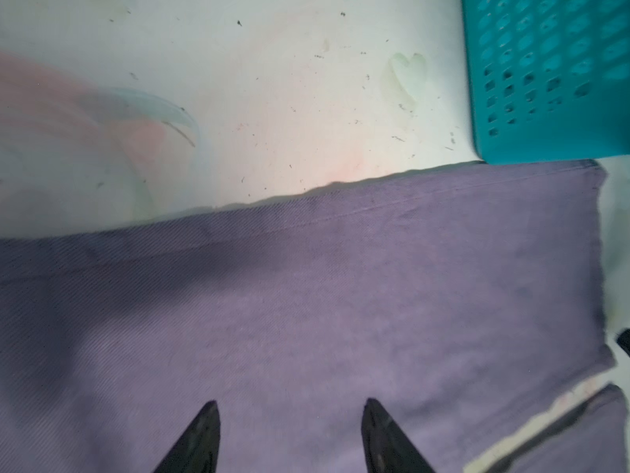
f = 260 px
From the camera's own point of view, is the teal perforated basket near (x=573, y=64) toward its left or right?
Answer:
right
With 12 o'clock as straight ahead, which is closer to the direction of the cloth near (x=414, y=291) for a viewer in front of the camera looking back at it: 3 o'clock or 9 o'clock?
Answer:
9 o'clock
